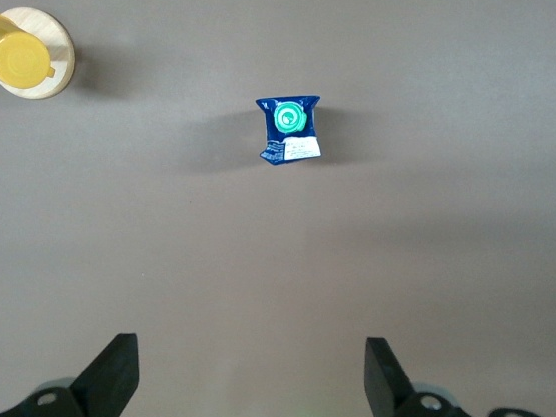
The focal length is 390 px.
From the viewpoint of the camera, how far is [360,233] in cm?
64.0

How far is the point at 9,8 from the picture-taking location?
578 mm

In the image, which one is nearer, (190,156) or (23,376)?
(190,156)

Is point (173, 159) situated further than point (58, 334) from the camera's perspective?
No

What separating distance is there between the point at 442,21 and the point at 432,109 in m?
0.127

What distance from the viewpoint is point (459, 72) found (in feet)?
1.925

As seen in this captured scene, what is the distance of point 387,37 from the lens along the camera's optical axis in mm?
579

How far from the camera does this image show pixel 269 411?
0.710 meters

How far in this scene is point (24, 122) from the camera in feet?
2.010

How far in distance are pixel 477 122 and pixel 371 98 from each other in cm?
17.0

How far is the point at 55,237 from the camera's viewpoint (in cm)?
65.0

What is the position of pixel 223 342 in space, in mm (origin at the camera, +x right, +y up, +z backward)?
(-98, -239, -685)

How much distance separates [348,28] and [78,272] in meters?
0.596

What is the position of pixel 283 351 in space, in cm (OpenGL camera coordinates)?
(1.1, -25.5, -68.5)

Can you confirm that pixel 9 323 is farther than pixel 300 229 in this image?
Yes

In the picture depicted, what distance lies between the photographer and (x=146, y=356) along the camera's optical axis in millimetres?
692

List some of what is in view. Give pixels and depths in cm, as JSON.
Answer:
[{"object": "yellow cup", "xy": [6, 53], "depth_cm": 44.4}]

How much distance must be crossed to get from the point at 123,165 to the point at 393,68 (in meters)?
0.451
